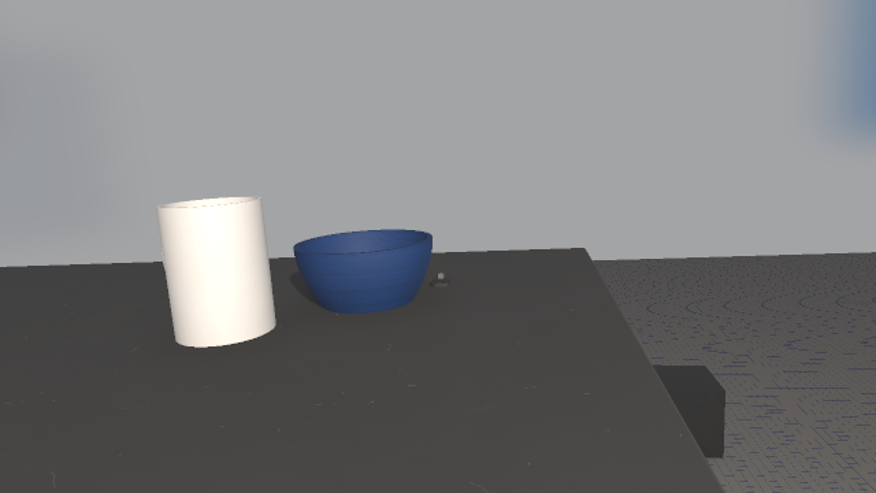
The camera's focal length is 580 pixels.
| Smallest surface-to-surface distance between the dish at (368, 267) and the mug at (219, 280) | 2.5 cm |
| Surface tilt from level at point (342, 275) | 76 deg |
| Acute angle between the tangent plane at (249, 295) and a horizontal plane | 90 deg |
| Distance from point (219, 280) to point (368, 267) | 10.7 cm |
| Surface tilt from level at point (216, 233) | 90 deg |
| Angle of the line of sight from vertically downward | 80 deg |
